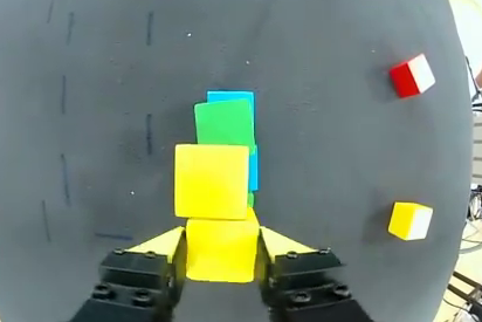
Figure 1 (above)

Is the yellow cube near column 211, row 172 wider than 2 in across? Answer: Nope.
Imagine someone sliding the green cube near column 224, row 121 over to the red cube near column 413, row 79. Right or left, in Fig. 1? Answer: right
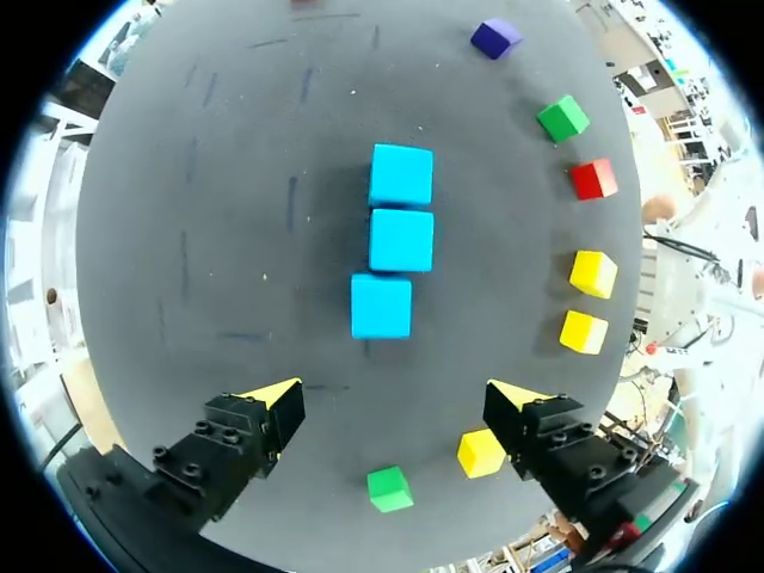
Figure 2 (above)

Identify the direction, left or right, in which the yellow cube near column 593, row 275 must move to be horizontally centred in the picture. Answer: left
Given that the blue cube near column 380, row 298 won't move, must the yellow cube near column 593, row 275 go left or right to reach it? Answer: left
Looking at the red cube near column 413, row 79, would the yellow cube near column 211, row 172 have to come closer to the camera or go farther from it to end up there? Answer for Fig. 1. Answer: farther
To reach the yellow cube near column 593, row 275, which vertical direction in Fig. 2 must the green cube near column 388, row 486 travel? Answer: up
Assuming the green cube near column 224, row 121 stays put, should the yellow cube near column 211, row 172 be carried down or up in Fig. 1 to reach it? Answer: up
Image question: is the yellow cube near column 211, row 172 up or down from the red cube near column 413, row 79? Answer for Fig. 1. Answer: down
